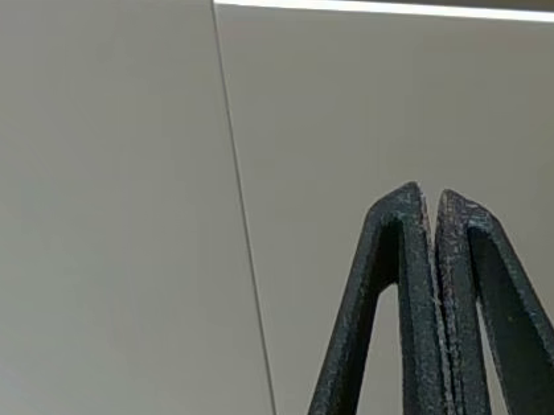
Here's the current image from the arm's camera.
Can you measure the spot at (224, 301) to the spot at (107, 393) (cm)? Roughly 11 cm
Is the spot at (243, 124) at less than 60 cm from the camera? Yes
What's the as-the-crow-flies distance from the spot at (171, 116) to the spot at (243, 124) (cm)? Roughly 3 cm
Depth of the spot at (224, 301) minus depth of the spot at (142, 134) (cm)? Roughly 6 cm
